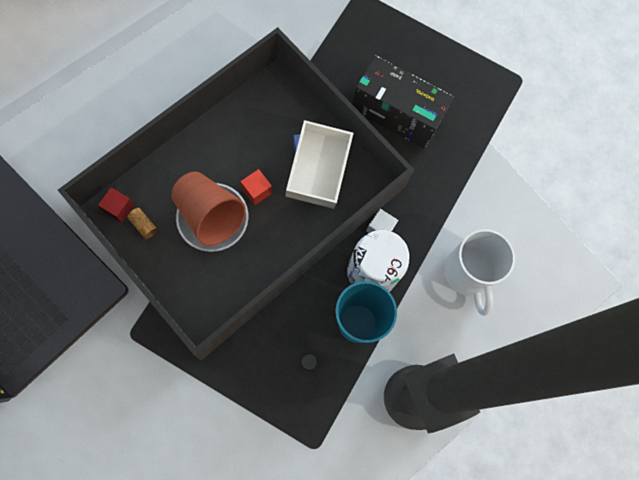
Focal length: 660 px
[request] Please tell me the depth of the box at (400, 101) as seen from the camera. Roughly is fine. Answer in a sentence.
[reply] It's about 979mm away.
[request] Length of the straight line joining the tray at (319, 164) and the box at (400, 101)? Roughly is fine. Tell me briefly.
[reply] 151mm or so.
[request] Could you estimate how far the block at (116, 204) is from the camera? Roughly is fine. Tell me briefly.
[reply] 953mm, roughly.
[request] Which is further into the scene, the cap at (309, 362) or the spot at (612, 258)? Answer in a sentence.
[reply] The spot at (612, 258) lies farther out.
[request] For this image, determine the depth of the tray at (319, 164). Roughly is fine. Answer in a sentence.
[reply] I'd say 985mm.
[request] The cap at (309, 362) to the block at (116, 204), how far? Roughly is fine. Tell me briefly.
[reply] Estimated: 357mm.
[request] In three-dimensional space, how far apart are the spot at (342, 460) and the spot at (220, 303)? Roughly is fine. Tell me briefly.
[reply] Looks like 278mm.
